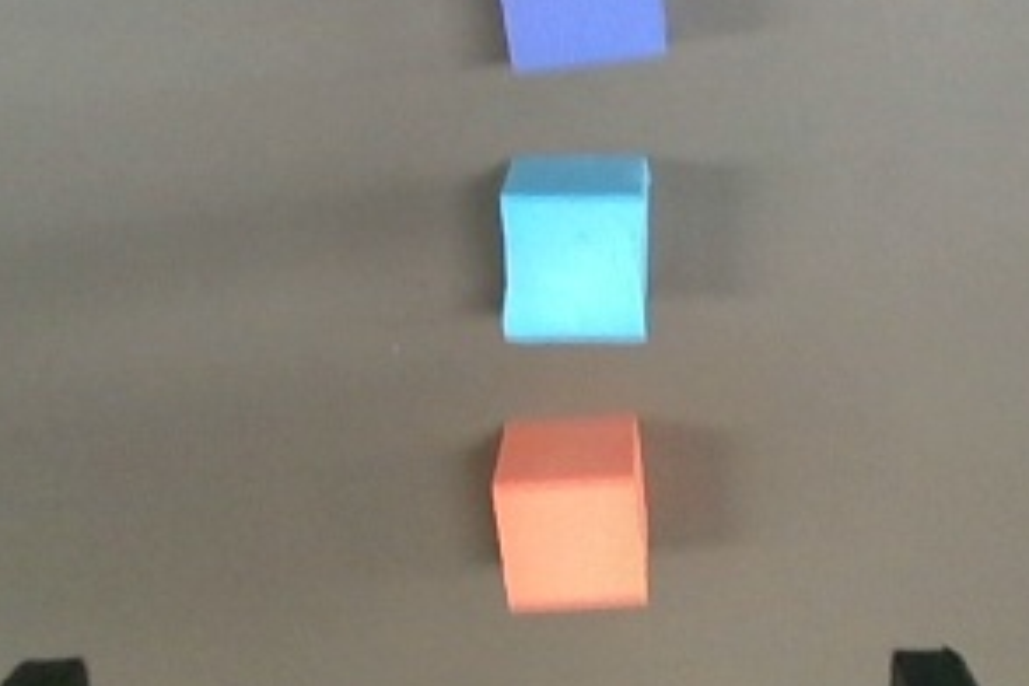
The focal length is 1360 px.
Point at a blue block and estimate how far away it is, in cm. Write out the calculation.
Location: (579, 211)
Endpoints: (575, 159), (575, 341)
Size in the image = 341 - 159 = 182 px
Real size: about 7.7 cm
Distance from the camera = focal length * real size / size in the image = 1360 * 7.7 / 182 = 57.5 cm
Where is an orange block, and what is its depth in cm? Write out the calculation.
Location: (568, 474)
Endpoints: (566, 422), (575, 608)
Size in the image = sqrt((575 - 566)^2 + (608 - 422)^2) = 186 px
Real size: about 8.2 cm
Distance from the camera = focal length * real size / size in the image = 1360 * 8.2 / 186 = 60.0 cm
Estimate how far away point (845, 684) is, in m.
0.674
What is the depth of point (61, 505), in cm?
67.6
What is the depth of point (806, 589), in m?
0.658
